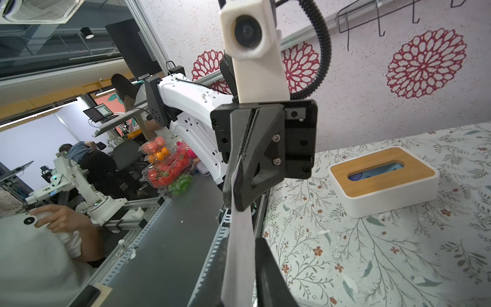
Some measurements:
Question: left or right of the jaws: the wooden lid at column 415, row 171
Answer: right

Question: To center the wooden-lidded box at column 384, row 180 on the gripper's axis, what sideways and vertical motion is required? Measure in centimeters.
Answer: 30.4 centimeters right, 13.4 centimeters down

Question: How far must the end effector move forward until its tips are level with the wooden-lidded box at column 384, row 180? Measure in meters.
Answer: approx. 0.246 meters

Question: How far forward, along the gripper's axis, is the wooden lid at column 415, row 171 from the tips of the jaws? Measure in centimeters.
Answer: approx. 24.5 centimeters

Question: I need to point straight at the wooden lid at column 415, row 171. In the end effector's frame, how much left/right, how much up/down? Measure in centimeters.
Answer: 35.9 centimeters right, 11.0 centimeters down

